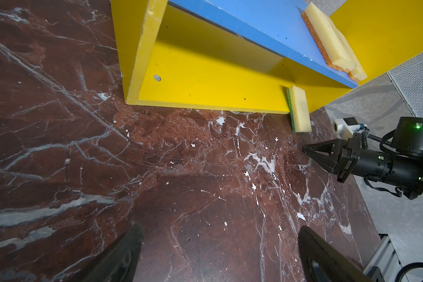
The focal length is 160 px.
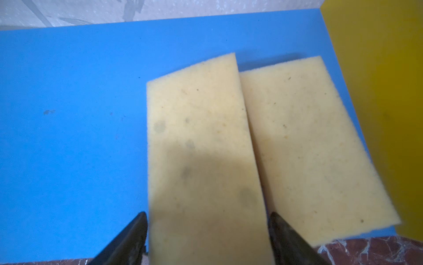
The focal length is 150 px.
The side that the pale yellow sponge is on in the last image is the right.
